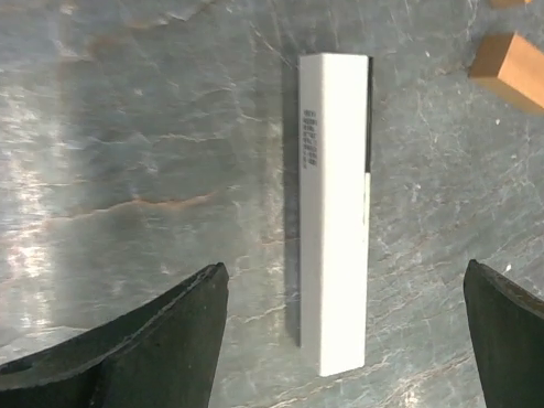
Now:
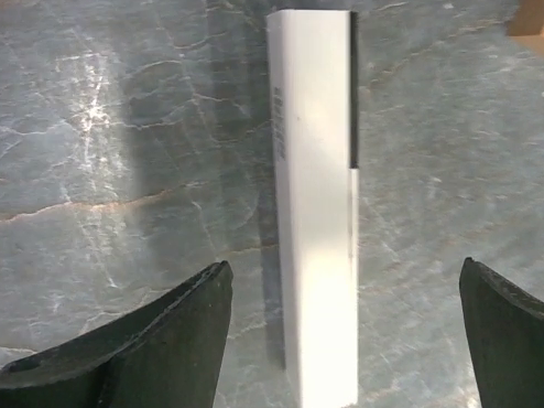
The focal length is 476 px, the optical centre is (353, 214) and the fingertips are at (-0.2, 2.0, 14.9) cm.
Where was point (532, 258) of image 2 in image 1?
[489, 251]
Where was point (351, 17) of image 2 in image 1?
[369, 60]
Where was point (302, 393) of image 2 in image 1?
[319, 366]
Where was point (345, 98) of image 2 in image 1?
[364, 122]
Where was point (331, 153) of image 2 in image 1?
[352, 165]
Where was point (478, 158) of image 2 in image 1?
[448, 170]
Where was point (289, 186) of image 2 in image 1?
[320, 191]
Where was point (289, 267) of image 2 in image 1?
[313, 257]
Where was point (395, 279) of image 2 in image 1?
[387, 268]
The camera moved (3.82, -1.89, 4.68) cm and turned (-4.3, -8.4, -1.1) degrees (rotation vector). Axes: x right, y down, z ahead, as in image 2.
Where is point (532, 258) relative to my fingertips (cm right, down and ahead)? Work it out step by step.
In image 1: (489, 251)
Lens distortion: small
Without the rotation = (489, 251) rotated by (4.3, 8.4, 1.1) degrees = (567, 220)
Disparity in y = 220 - 258 = -38 px
Pixels from centre = 220 - 214 = 6 px
Depth = (focal length * move down - pixels from centre * move ahead) / disparity = (476 * (-1.89) - 6 * 4.68) / (-38) = (-899.64 - 28.08) / (-38) = -927.72 / (-38) = 24.4 cm
Right of the camera = (x - centre x) * depth / focal length = (532 - 353) * 24.4 / 476 = 9.2 cm
Down from the camera = (y - centre y) * depth / focal length = (258 - 214) * 24.4 / 476 = 2.3 cm
From the fingertips = (right, down, depth) - fingertips = (9.2, 2.3, 24.4) - (-0.2, 2.0, 14.9) = (9.4, 0.3, 9.5) cm
Would closing now pinch that exact spot? no
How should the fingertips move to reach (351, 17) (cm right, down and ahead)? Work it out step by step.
In image 1: (369, 60)
Lens distortion: small
Without the rotation = (369, 60) rotated by (4.3, 8.4, 1.1) degrees = (445, 18)
Disparity in x = 445 - 351 = 94 px
Pixels from centre = 445 - 353 = 92 px
Depth = (focal length * move right - pixels from centre * move ahead) / disparity = (476 * 3.82 - 92 * 4.68) / 94 = (1818.32 - 430.56) / 94 = 1387.76 / 94 = 14.8 cm
Right of the camera = (x - centre x) * depth / focal length = (351 - 353) * 14.8 / 476 = -0.1 cm
Down from the camera = (y - centre y) * depth / focal length = (17 - 214) * 14.8 / 476 = -6.1 cm
From the fingertips = (right, down, depth) - fingertips = (-0.1, -6.1, 14.8) - (-0.2, 2.0, 14.9) = (0.1, -8.1, -0.1) cm
Would closing now pinch that exact spot? no
